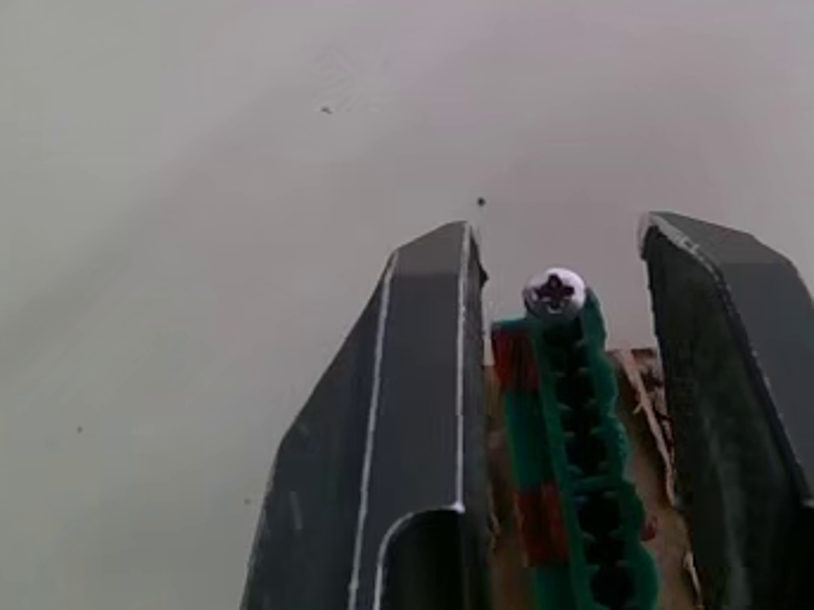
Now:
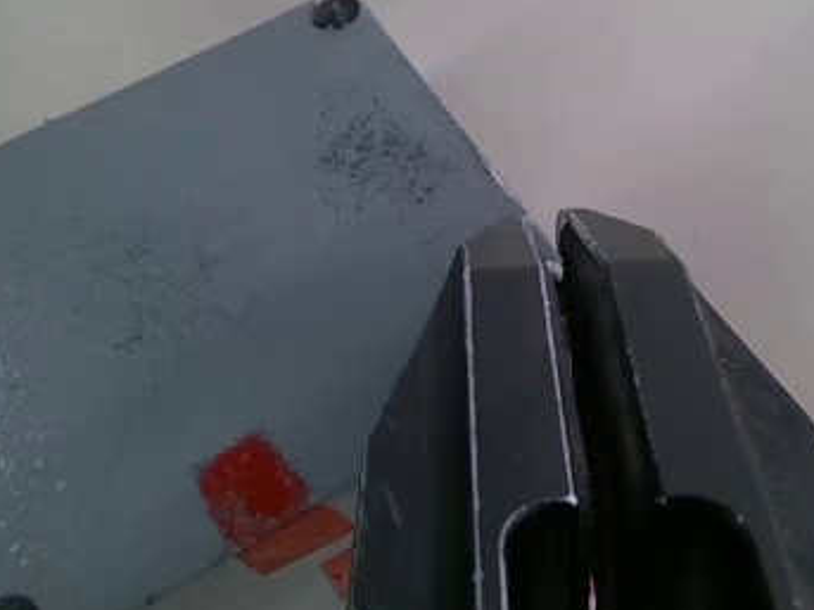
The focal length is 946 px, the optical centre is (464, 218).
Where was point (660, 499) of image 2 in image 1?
on the gripper
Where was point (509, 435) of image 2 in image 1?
on the gripper
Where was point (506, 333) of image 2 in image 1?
on the gripper
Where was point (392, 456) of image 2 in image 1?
on the gripper
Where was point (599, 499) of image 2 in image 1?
on the gripper
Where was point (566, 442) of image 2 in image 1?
on the gripper
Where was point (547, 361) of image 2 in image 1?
on the gripper
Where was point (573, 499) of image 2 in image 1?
on the gripper
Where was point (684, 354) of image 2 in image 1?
on the gripper
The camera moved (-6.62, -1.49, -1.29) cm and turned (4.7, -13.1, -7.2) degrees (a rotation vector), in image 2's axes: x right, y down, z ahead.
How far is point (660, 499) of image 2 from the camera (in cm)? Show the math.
In image 1: it moves with the camera, so can't triangulate
Depth ≈ 5.9 cm
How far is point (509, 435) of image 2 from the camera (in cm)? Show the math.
In image 1: it moves with the camera, so can't triangulate
Depth ≈ 6.3 cm
